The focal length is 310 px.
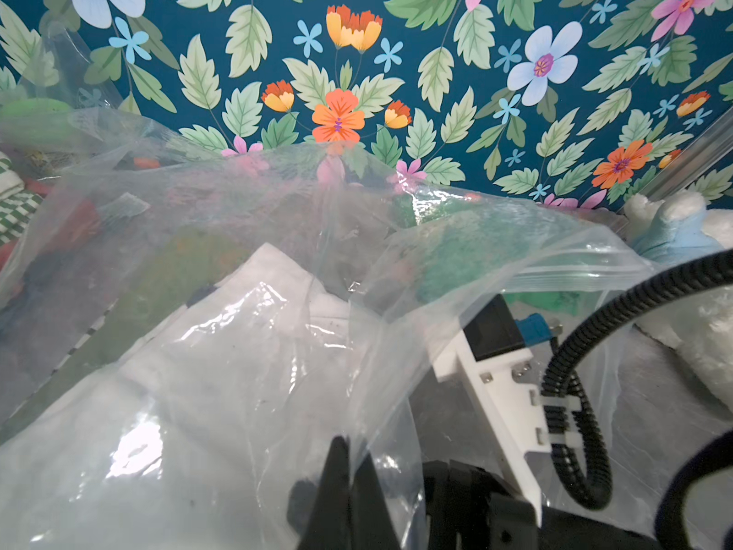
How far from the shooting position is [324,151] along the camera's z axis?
421 millimetres

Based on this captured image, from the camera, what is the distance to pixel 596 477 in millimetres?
133

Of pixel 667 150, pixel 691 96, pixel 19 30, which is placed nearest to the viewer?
pixel 19 30

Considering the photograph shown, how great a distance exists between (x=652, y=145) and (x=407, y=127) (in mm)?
418

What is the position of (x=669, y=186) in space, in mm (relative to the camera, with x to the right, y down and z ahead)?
(537, -148, 560)

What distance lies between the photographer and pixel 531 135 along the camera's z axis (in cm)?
46.5

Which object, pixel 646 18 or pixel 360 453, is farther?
pixel 646 18

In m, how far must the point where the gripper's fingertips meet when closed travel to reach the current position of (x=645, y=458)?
0.388

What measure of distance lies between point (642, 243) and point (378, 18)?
437 mm

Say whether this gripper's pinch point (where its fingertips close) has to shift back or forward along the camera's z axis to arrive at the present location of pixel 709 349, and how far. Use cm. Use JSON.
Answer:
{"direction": "forward", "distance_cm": 21.5}

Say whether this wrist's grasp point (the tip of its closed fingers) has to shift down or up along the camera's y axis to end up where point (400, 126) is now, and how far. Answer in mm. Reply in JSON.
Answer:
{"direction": "up", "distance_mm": 243}

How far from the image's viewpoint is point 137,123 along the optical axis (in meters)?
0.365

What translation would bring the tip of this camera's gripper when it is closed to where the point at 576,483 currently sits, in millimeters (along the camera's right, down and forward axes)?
(90, 31, 34)

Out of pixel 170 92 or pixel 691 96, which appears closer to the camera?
pixel 170 92

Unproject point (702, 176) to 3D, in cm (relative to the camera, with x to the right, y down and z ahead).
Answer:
(56.5, -15.5, 53.1)

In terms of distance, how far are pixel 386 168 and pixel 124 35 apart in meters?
0.327

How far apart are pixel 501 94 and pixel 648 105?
23.4cm

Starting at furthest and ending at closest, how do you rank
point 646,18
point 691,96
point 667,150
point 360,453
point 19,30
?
point 667,150
point 691,96
point 646,18
point 19,30
point 360,453

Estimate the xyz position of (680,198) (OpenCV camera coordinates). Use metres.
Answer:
(0.379, -0.087, 0.381)

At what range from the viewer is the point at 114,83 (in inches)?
13.29

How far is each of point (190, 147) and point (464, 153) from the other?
0.388 meters

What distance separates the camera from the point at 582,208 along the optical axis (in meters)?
0.589

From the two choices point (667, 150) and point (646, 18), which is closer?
point (646, 18)

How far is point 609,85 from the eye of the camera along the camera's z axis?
1.397ft

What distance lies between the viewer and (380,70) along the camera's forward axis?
1.216 ft

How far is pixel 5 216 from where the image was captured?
0.820 ft

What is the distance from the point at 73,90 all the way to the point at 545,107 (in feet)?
1.934
